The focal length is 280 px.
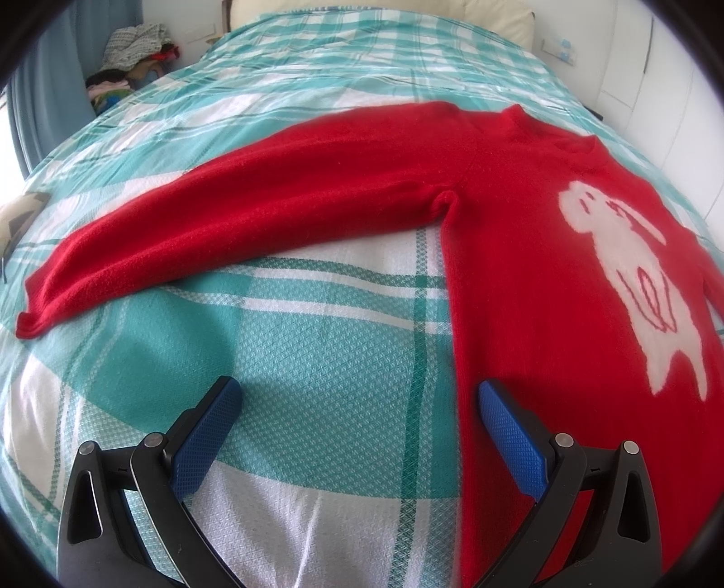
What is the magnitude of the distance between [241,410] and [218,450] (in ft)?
0.059

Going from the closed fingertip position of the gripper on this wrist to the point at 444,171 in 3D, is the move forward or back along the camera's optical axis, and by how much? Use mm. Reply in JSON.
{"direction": "forward", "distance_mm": 22}

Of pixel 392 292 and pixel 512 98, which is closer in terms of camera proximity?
pixel 392 292

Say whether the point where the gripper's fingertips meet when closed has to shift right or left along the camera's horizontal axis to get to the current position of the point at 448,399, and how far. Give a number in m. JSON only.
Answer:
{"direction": "right", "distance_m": 0.033}

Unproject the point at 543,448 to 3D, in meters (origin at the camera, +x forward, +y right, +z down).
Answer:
(0.058, 0.052, 0.042)

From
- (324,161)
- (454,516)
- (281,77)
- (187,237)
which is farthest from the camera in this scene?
(281,77)

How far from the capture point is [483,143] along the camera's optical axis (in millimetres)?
180

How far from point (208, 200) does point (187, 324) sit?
0.076 m

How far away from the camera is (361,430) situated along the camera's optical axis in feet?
0.275

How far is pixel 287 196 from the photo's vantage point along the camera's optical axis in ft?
0.452

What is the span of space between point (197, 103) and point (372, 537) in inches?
18.17

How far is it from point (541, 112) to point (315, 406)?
0.522m

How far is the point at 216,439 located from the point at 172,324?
5.6cm

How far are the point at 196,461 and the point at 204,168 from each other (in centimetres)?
17.1

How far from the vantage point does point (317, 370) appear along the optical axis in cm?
9.5

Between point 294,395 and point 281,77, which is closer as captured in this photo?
point 294,395

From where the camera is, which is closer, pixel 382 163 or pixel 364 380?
pixel 364 380

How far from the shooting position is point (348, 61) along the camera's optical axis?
0.456 m

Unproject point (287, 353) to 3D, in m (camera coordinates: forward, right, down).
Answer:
(0.099, -0.026, 0.020)

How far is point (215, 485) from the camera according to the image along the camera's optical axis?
2.86 inches

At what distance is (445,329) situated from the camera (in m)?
0.107

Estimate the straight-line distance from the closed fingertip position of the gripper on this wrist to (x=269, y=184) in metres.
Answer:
0.112

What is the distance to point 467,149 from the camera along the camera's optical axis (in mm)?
169

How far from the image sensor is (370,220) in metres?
0.133

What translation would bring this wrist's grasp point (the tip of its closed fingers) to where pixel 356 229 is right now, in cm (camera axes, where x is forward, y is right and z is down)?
(0.3, 0.0, -6.9)

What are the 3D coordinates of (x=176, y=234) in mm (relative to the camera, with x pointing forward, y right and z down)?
(126, -99, -36)

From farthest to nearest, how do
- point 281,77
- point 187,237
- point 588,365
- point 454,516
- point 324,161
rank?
point 281,77 → point 324,161 → point 187,237 → point 588,365 → point 454,516
